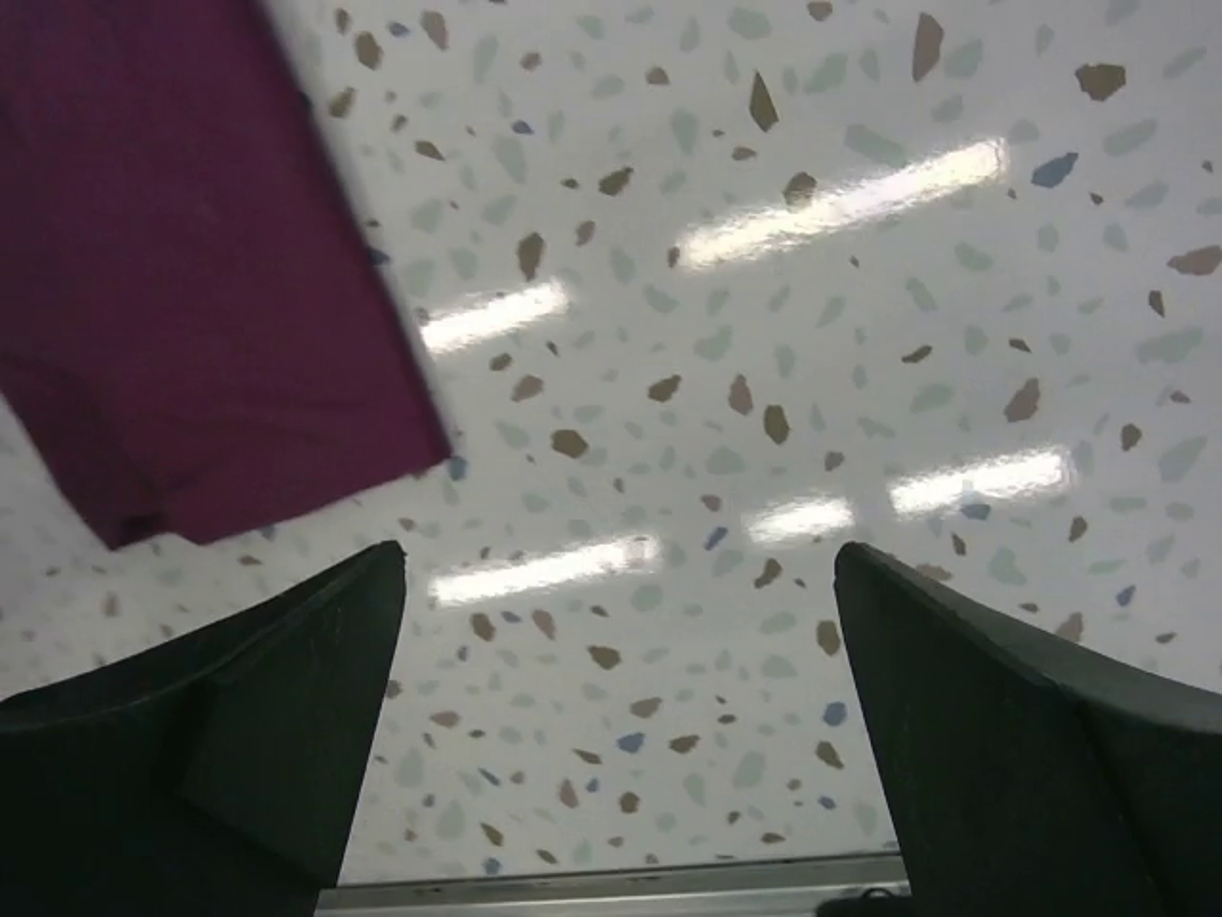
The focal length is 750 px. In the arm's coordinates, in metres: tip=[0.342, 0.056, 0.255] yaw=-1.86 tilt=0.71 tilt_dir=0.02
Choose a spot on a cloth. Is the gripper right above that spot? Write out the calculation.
Cloth: pixel (210, 373)
Going straight down, the gripper lands at: (746, 409)
Gap right in the picture ≈ -0.308 m
Gap up in the picture ≈ 0.014 m
Picture right, in the arm's axes = (cos(yaw), sin(yaw)) = (cos(-1.86), sin(-1.86)) = (-0.285, -0.958)
Picture up, in the arm's axes = (-sin(yaw), cos(yaw)) = (0.958, -0.285)
Move = gap right * picture right + gap up * picture up = -0.308 * (-0.285, -0.958) + 0.014 * (0.958, -0.285) = (0.101, 0.291) m
Goal = tip + move = (0.342, 0.056) + (0.101, 0.291) = (0.443, 0.347) m
Length of the move = sqrt(0.101^2 + 0.291^2) = 0.308 m
Lined up (within 0.02 m)? 0.308 >= 0.02, so no
